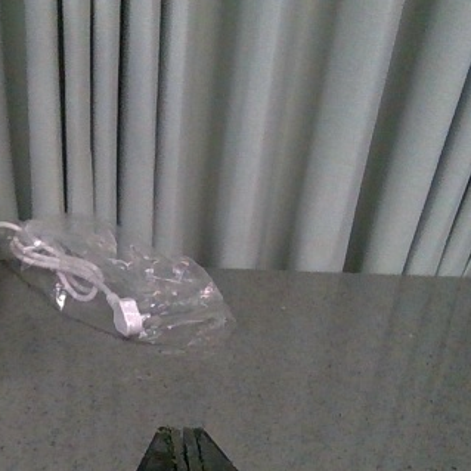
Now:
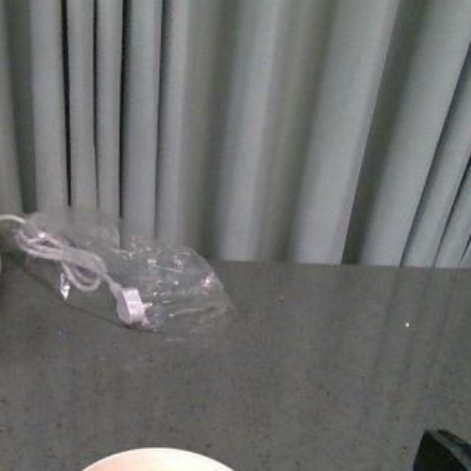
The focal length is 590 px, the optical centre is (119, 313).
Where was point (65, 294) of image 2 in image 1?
[61, 304]
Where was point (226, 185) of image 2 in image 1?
[226, 191]
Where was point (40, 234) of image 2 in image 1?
[36, 241]
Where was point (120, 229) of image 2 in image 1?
[117, 237]
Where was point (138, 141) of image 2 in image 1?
[135, 146]
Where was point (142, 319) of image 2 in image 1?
[139, 331]
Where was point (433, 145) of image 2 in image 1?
[437, 152]
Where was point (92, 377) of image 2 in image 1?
[88, 391]
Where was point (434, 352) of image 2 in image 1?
[439, 365]
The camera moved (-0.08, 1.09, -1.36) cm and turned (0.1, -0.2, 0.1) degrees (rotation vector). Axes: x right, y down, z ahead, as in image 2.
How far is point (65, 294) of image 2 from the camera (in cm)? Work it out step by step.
Match in image 1: (61, 304)
Lens distortion: small
Without the rotation = (61, 304) rotated by (-0.1, 0.2, -0.1) degrees = (63, 305)
Parallax in y = 305 - 294 = 11 px
Pixels from centre = 305 - 313 = -8 px
Depth = (focal length * move down - pixels from centre * move ahead) / parallax = (590 * 1.09 - (-8) * (-1.36)) / 11 = (643.1 - 10.88) / 11 = 632.22 / 11 = 57.5 cm
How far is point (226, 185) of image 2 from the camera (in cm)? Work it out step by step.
Match in image 1: (226, 191)
Lens distortion: small
Without the rotation = (226, 191) rotated by (-0.1, 0.2, -0.1) degrees = (228, 192)
Parallax in y = 192 - 185 = 7 px, too small to triangulate
Estimated depth ≈ 65.7 cm
